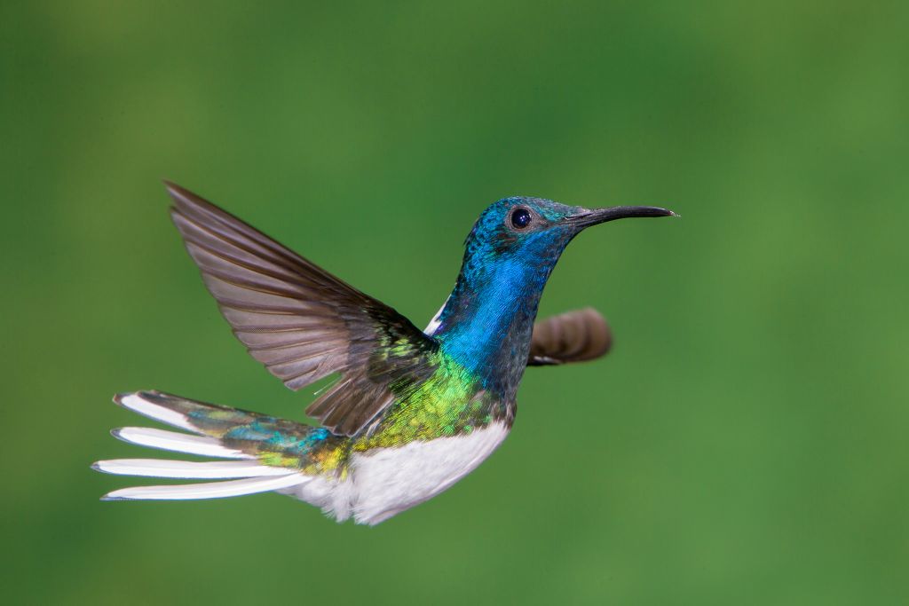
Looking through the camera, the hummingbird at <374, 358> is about 11.1 inches away.
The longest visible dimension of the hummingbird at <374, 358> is 4.5 inches.
